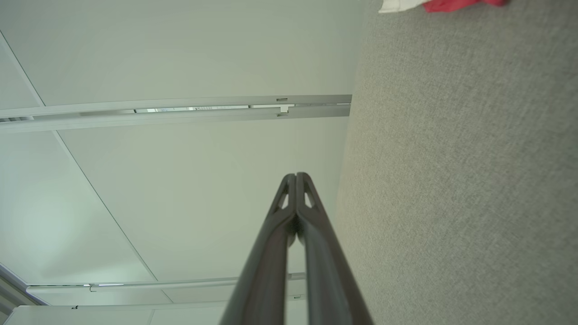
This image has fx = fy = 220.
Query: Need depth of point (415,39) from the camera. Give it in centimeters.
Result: Roughly 19.9 cm from the viewpoint.
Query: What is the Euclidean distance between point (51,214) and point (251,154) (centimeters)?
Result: About 86.3 cm.
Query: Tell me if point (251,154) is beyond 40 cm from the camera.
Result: Yep.
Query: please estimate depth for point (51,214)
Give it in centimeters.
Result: 84.6 cm, roughly.
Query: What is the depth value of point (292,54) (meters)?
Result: About 0.625 m.
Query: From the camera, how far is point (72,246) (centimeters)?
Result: 95.5 cm from the camera.
